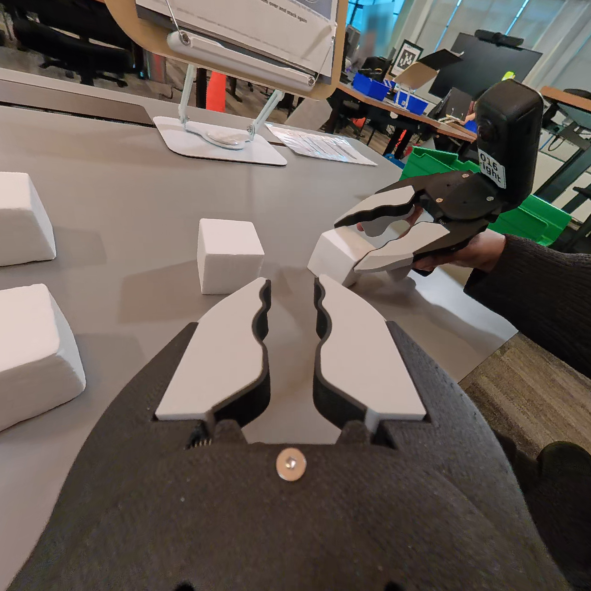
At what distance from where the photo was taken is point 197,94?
1.714m

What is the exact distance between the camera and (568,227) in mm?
1411

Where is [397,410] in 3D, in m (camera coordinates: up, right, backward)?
(-0.030, 0.026, -0.064)

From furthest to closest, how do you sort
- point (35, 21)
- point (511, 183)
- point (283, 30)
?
1. point (35, 21)
2. point (283, 30)
3. point (511, 183)

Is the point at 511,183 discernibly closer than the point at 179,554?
No

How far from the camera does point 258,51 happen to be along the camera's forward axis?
350 millimetres

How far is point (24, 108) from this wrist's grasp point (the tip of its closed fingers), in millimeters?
520

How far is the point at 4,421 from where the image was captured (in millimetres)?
125

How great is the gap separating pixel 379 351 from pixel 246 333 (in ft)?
0.151

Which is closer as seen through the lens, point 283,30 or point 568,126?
point 283,30

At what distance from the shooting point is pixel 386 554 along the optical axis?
1.55 inches

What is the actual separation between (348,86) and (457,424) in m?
3.024

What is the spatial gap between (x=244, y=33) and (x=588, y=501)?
620mm

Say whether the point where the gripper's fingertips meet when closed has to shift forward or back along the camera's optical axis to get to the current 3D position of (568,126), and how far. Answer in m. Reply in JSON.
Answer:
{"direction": "forward", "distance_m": 1.206}

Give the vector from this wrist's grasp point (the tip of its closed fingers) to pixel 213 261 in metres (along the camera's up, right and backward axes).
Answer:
(0.018, -0.065, -0.056)

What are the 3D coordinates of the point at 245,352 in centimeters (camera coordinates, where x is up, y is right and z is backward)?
(-1.8, -1.6, -8.0)

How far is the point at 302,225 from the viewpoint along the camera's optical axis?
366 mm

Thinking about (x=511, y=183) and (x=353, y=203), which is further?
(x=353, y=203)

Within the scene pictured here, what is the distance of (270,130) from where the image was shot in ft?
2.126

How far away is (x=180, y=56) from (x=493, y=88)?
0.355 m

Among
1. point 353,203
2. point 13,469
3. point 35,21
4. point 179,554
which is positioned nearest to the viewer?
point 179,554

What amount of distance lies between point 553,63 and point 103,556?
7.609 metres

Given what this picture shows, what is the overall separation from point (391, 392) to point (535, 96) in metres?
0.235

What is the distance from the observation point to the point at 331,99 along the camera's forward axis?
2.422 m

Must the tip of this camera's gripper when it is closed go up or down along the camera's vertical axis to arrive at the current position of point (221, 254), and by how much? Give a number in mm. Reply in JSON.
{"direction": "up", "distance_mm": 23}

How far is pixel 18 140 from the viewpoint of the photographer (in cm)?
30.0

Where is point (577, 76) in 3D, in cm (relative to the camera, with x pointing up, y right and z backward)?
(376.5, 484.4, -425.7)
